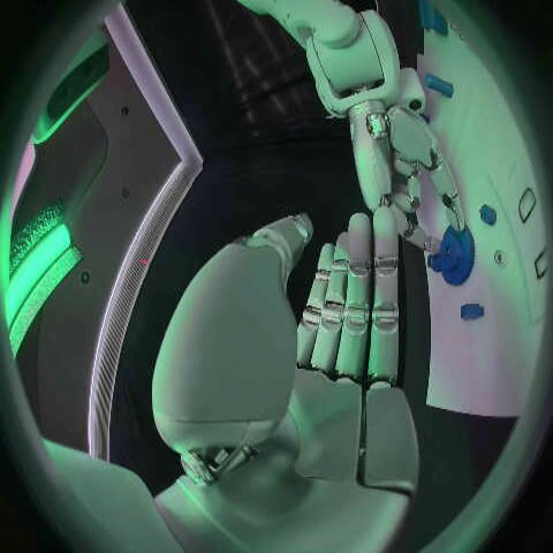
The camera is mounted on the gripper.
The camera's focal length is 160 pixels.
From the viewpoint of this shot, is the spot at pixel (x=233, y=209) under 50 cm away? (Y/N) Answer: N
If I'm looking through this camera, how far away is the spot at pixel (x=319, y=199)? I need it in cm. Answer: I'd estimate 74.8 cm.
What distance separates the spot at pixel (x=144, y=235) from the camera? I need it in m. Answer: Somewhere near 0.946 m.
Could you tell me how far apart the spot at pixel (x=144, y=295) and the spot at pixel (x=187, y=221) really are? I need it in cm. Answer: approx 55.2 cm
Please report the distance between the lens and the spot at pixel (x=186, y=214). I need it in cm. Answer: I'd say 108.3 cm.
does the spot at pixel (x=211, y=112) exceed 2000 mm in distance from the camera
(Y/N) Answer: N
